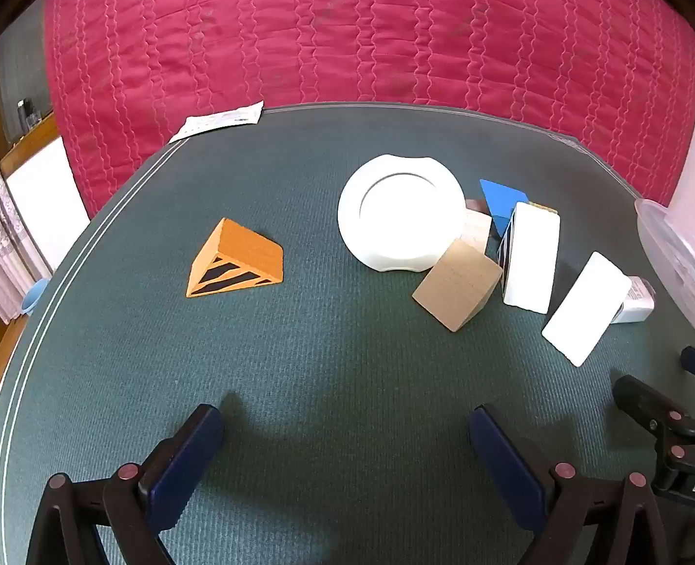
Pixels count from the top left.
### I'm trying to figure out if pixel (318, 542) or pixel (167, 204) is closer to the camera. Which?
Out of pixel (318, 542) and pixel (167, 204), closest to the camera is pixel (318, 542).

### I'm trying to figure out if pixel (367, 452) or pixel (569, 180) is closer to the camera. Which?
Out of pixel (367, 452) and pixel (569, 180), closest to the camera is pixel (367, 452).

### I'm trying to figure out if pixel (242, 339) or pixel (265, 161) is closer to the camera. Which?
Out of pixel (242, 339) and pixel (265, 161), closest to the camera is pixel (242, 339).

### Estimate depth: pixel (217, 357).
From the lens, pixel (217, 357) is about 12.8 centimeters away.

